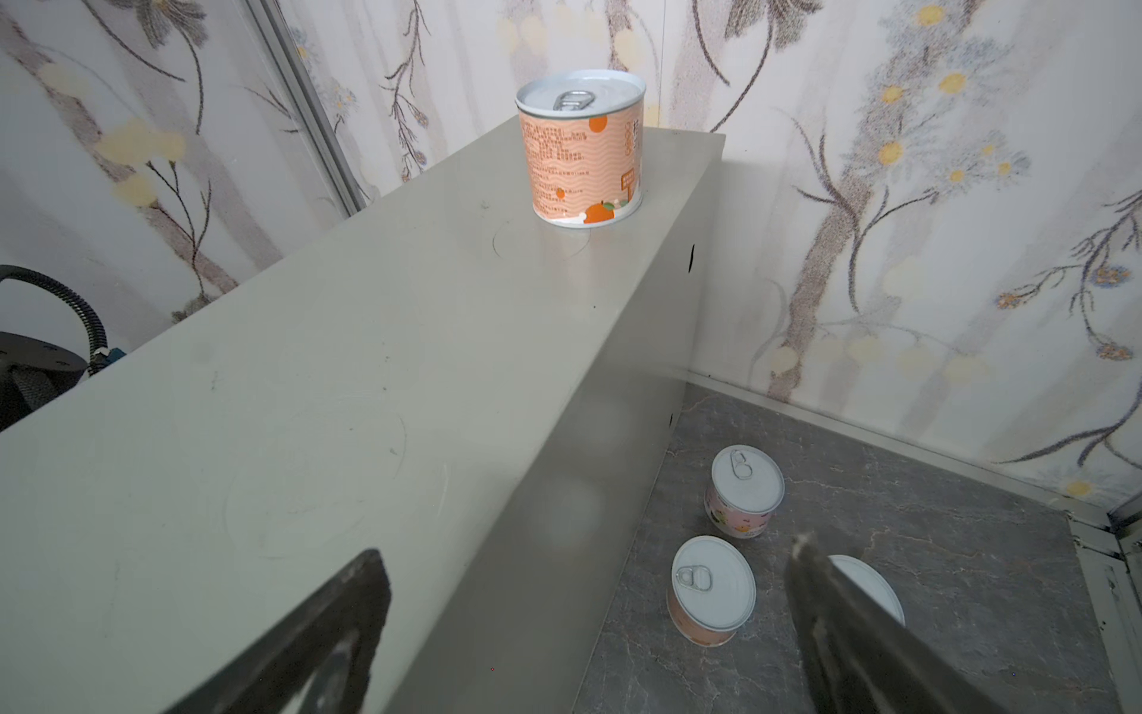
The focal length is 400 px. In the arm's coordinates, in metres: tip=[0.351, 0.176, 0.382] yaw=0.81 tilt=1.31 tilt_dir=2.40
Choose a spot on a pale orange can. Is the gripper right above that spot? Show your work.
Pale orange can: pixel (711, 591)
Going straight down, the gripper lands at: (588, 611)
Offset right in the picture ≈ 0.095 m
Offset up in the picture ≈ 0.095 m
Picture right, in the arm's axes = (cos(yaw), sin(yaw)) = (cos(0.81), sin(0.81)) = (0.689, 0.724)
Picture up, in the arm's axes = (-sin(yaw), cos(yaw)) = (-0.724, 0.689)
Move = offset right * picture right + offset up * picture up = 0.095 * (0.689, 0.724) + 0.095 * (-0.724, 0.689) = (-0.003, 0.134) m
New position = tip + move = (0.351, 0.176) + (-0.003, 0.134) = (0.348, 0.310) m
Distance to move = sqrt((-0.003)^2 + 0.134^2) = 0.134 m
Lined up (within 0.02 m)? 0.134 >= 0.02, so no
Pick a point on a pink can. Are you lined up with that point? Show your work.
Pink can: pixel (744, 488)
Going straight down, the gripper lands at: (588, 611)
Offset right in the picture ≈ 0.152 m
Offset up in the picture ≈ 0.186 m
Picture right, in the arm's axes = (cos(yaw), sin(yaw)) = (cos(0.81), sin(0.81)) = (0.689, 0.724)
Picture up, in the arm's axes = (-sin(yaw), cos(yaw)) = (-0.724, 0.689)
Move = offset right * picture right + offset up * picture up = 0.152 * (0.689, 0.724) + 0.186 * (-0.724, 0.689) = (-0.030, 0.238) m
New position = tip + move = (0.351, 0.176) + (-0.030, 0.238) = (0.321, 0.414) m
Distance to move = sqrt((-0.030)^2 + 0.238^2) = 0.240 m
Lined up (within 0.02 m)? 0.240 >= 0.02, so no
